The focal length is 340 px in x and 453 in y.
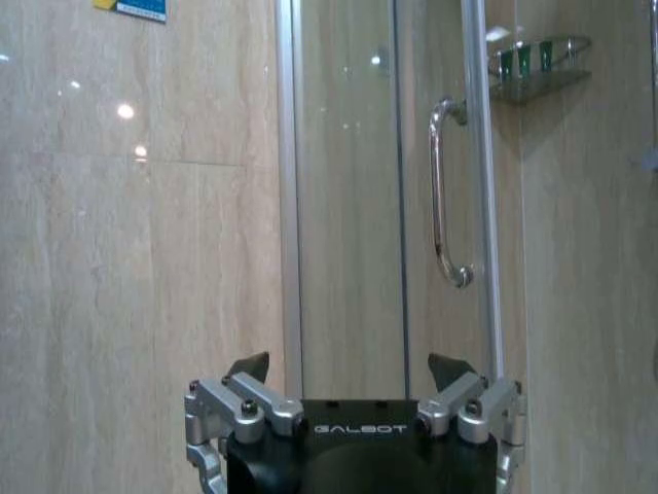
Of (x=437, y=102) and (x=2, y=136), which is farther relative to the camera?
(x=2, y=136)

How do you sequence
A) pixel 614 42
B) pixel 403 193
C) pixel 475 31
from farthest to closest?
pixel 614 42
pixel 403 193
pixel 475 31

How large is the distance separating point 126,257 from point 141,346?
12.8 centimetres

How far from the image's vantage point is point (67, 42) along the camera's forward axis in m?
0.592

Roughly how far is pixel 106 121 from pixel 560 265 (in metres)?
1.240

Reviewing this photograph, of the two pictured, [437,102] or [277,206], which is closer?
[437,102]

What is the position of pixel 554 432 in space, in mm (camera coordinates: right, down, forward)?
(720, 441, 1087)

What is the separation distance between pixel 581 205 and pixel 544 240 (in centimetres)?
13.5

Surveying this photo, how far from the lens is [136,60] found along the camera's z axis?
0.637 m

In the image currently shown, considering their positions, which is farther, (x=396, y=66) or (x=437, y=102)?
(x=396, y=66)

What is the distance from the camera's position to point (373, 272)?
0.489 metres

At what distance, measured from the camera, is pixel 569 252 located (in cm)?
103.4

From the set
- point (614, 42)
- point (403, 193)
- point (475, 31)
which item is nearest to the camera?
point (475, 31)

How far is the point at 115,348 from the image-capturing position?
61.4 cm

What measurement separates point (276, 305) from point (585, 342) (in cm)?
92.7

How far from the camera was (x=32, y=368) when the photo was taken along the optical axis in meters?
0.563

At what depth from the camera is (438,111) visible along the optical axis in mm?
370

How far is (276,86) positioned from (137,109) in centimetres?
28.6

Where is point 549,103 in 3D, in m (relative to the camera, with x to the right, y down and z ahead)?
(0.694, -0.359, 1.074)

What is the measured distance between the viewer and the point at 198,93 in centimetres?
68.7

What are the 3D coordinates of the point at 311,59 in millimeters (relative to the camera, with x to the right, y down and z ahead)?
(-48, -306, 707)

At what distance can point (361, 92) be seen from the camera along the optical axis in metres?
0.507

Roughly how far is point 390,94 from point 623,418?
99.6 centimetres
